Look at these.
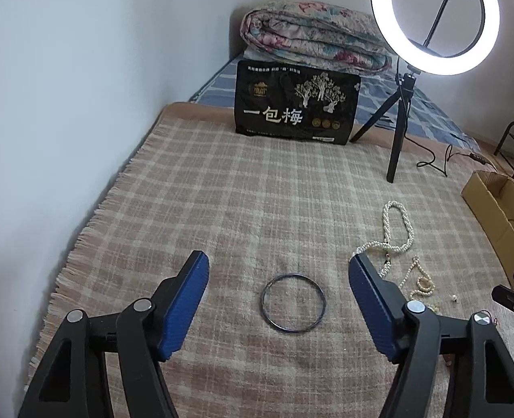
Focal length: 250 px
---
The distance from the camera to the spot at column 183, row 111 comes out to 51.0 cm.
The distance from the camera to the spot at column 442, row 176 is 43.7 cm.
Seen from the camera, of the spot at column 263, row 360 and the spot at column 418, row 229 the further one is the spot at column 418, row 229.
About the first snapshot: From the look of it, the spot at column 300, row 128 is 45.7 cm from the camera.
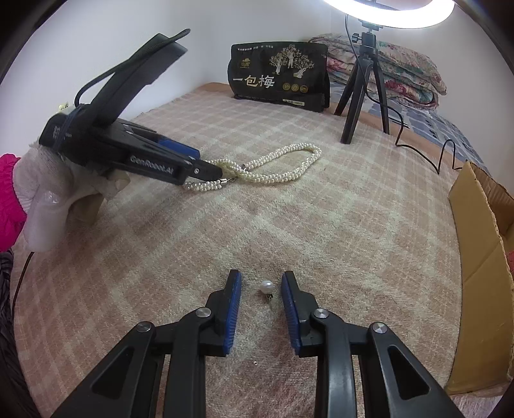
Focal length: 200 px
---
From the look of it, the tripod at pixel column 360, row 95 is 22.3 cm from the camera.
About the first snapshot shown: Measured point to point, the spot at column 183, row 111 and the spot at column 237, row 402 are 53.5 cm apart.
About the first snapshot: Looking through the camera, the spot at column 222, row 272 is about 27.0 cm away.
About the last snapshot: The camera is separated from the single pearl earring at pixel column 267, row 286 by 11.5 cm.
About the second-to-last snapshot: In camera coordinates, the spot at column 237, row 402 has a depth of 17.7 cm.
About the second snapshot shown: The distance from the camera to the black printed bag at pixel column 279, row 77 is 32.6 cm.
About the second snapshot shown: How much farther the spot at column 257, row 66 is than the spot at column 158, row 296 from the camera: 21.9 cm.
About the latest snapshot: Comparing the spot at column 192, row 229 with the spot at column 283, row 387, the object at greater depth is the spot at column 192, row 229.
